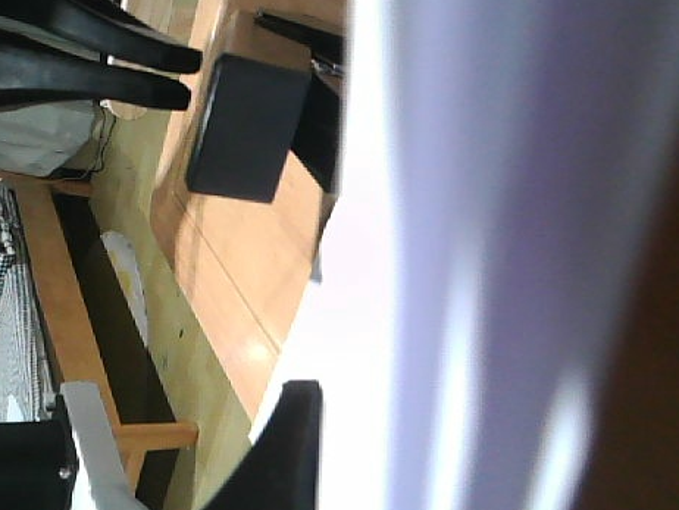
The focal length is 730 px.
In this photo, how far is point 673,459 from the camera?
150mm

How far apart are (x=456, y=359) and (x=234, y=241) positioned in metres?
0.26

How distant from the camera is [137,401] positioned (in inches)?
83.24

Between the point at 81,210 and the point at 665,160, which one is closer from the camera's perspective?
the point at 665,160

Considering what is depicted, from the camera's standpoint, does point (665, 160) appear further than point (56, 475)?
No

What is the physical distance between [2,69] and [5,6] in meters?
0.01

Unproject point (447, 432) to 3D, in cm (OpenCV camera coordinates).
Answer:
(1.5, 2.4, 9.9)

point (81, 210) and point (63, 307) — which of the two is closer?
point (63, 307)

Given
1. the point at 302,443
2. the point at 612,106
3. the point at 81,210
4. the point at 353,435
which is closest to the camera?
the point at 302,443

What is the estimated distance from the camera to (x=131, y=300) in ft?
7.29

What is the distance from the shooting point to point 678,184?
156 millimetres

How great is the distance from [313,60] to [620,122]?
11.3 centimetres

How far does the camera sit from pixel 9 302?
2.07 m

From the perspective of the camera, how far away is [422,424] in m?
0.10

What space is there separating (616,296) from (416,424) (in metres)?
0.08

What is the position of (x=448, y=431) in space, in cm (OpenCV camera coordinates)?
(1.5, 2.4, 9.9)

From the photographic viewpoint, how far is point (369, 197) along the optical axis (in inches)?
9.77

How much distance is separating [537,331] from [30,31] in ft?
0.52

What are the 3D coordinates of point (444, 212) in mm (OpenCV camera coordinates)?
(16, -6, 111)

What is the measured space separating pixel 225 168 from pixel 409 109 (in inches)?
1.83

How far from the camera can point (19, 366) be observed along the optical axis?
1886 millimetres

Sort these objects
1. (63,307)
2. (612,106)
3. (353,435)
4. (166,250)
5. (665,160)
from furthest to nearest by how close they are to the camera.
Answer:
(63,307)
(166,250)
(353,435)
(665,160)
(612,106)

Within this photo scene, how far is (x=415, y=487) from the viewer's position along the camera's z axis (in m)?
0.10
